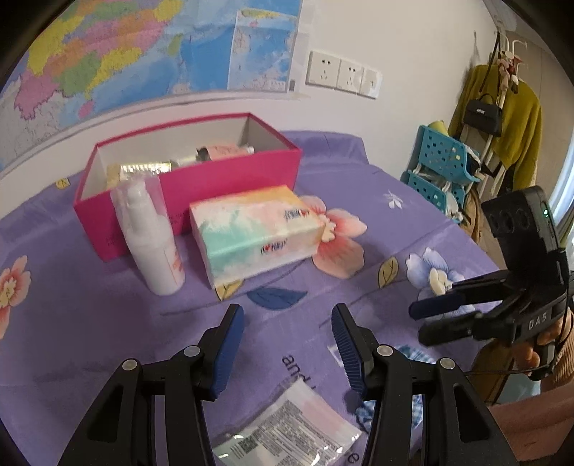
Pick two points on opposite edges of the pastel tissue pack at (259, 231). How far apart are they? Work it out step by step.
True size ≈ 9.0 cm
Endpoints: (247, 192), (271, 269)
Size in the image = sqrt((271 - 247)^2 + (269 - 192)^2) = 81 px
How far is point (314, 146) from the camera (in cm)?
48.6
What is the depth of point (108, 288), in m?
0.184
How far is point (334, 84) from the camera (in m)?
0.410
